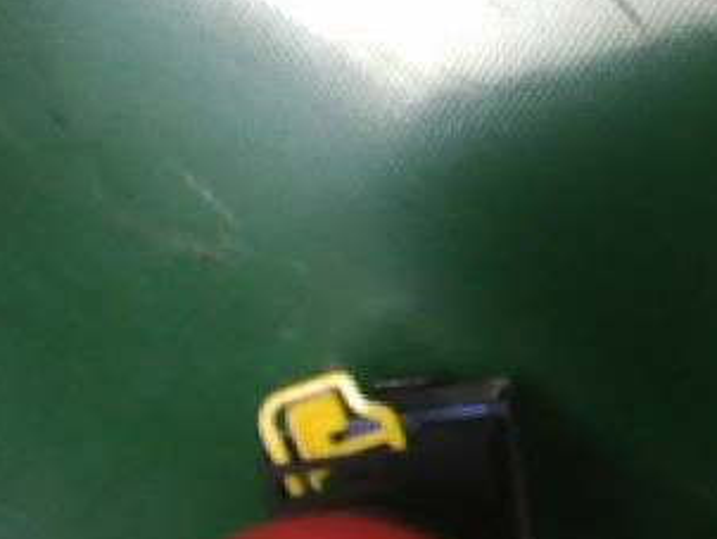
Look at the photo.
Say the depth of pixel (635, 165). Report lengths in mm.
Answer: 158 millimeters.
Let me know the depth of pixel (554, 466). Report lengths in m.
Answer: 0.164 meters.
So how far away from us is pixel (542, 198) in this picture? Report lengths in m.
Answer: 0.161 meters.
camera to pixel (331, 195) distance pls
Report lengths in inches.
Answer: 6.5 inches.
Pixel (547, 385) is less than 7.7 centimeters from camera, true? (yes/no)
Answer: No.
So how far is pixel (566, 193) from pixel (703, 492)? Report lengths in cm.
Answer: 4.5 centimeters.
